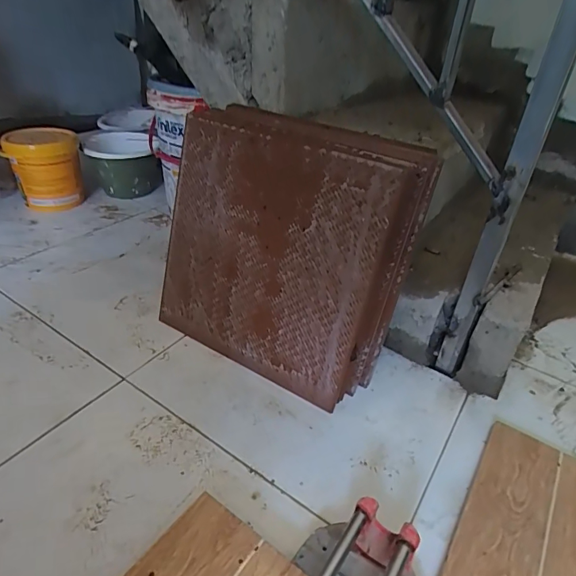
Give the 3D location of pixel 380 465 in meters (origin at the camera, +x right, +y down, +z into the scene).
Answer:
(0.138, 0.265, 0.638)

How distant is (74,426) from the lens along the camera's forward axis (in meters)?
0.656

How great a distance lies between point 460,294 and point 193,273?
1.577 feet

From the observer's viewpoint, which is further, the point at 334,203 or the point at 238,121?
the point at 238,121

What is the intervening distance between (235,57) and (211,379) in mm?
620

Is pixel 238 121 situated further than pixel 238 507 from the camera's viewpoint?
Yes

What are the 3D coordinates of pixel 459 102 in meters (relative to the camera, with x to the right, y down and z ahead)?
(0.532, -0.576, 1.324)

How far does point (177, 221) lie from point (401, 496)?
0.587 m

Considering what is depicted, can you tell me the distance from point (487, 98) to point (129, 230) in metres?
1.107

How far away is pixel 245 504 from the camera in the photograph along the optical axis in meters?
0.573

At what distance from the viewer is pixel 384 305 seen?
2.259 feet

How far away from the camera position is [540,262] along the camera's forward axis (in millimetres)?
888

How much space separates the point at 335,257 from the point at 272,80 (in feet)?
1.247

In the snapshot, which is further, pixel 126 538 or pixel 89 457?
pixel 89 457

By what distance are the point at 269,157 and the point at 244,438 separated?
44.3 cm

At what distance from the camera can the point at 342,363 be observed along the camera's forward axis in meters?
0.681

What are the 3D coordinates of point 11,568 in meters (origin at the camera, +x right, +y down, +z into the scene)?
(-0.324, 0.328, 0.500)

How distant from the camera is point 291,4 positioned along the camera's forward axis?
71.3 centimetres

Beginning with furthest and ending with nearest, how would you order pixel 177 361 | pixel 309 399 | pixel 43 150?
pixel 43 150
pixel 177 361
pixel 309 399

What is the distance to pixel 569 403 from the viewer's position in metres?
0.773

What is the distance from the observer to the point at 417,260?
0.839 metres

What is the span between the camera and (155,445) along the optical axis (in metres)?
0.637

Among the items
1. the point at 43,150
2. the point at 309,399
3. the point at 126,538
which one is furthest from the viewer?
the point at 43,150
